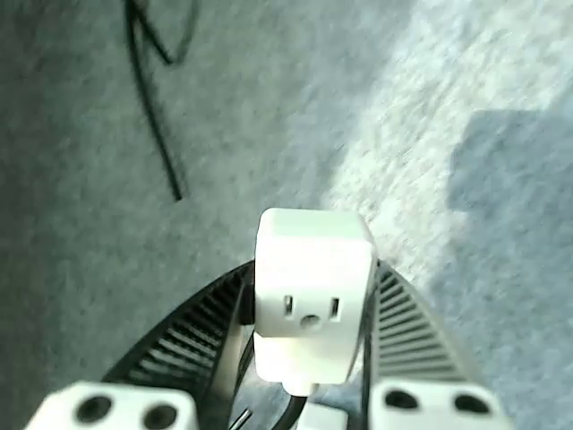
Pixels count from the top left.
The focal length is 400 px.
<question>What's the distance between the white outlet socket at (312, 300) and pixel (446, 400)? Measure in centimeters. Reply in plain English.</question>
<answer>The distance separating the white outlet socket at (312, 300) and pixel (446, 400) is roughly 4.8 cm.</answer>
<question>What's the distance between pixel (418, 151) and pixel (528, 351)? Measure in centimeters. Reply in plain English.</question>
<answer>The distance separating pixel (418, 151) and pixel (528, 351) is roughly 12.7 cm.</answer>
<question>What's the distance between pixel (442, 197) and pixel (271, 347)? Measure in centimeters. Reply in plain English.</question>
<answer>The distance separating pixel (442, 197) and pixel (271, 347) is roughly 13.1 cm.</answer>
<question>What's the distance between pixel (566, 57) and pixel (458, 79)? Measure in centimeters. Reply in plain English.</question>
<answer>The distance separating pixel (566, 57) and pixel (458, 79) is roughly 4.4 cm.</answer>
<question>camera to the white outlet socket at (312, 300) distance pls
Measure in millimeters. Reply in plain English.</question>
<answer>The white outlet socket at (312, 300) sits 116 mm from the camera.</answer>
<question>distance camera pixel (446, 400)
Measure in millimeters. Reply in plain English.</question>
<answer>From where the picture was taken, pixel (446, 400) is about 74 mm away.</answer>
